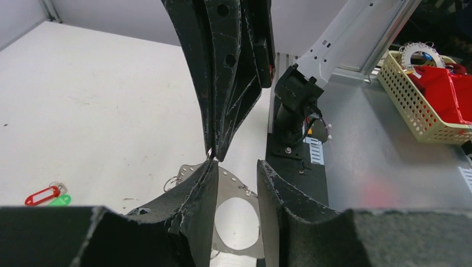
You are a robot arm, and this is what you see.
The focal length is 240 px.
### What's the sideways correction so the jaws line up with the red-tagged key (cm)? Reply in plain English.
From here, 31 cm left.

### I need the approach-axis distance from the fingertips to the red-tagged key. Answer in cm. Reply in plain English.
About 10 cm.

